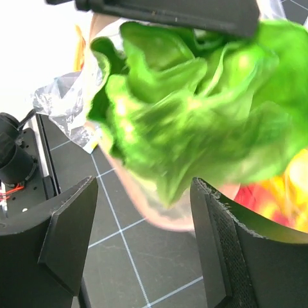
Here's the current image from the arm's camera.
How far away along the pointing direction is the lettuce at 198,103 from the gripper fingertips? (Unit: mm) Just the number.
17

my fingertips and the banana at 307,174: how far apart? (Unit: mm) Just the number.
121

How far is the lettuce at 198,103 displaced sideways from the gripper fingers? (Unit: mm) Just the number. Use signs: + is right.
+28

